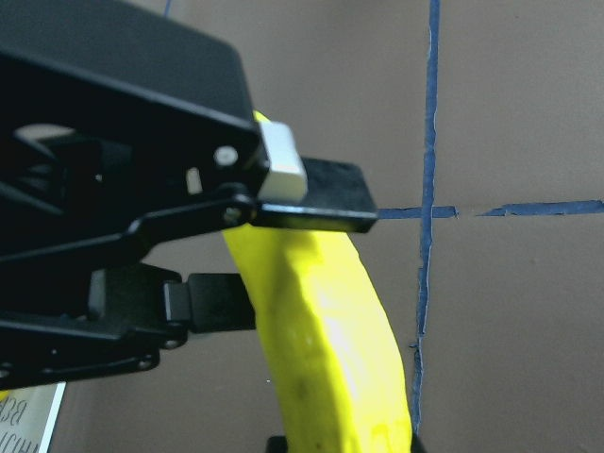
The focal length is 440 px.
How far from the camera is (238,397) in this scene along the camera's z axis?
0.396 meters

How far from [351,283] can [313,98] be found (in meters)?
0.376

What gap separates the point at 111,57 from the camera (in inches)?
3.29

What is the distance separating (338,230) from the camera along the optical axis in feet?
0.387

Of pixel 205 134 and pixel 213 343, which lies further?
pixel 213 343

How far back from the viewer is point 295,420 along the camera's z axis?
0.119 metres

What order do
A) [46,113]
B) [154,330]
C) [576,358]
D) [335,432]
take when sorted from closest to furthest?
[46,113] < [335,432] < [154,330] < [576,358]

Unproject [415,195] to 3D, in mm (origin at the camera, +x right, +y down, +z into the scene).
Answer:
(99, -26, 382)

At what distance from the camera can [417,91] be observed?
1.361ft

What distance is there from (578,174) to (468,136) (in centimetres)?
9.0

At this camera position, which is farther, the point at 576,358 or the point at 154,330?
the point at 576,358

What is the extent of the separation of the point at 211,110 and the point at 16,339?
0.077 meters

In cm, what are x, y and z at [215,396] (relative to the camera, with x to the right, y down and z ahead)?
(-8.2, 16.0, 40.7)

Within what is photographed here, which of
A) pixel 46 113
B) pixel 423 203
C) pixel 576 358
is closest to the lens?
pixel 46 113

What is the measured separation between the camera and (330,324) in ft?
0.374

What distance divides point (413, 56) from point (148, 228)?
39.5 cm

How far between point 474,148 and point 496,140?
1.9cm

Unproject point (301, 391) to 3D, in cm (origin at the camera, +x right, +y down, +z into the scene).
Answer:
(0.0, 4.5, 11.8)

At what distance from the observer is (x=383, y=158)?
0.408 metres

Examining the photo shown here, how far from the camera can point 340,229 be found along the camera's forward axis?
4.63 inches

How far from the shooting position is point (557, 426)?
11.26 inches

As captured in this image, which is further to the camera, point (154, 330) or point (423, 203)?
point (423, 203)
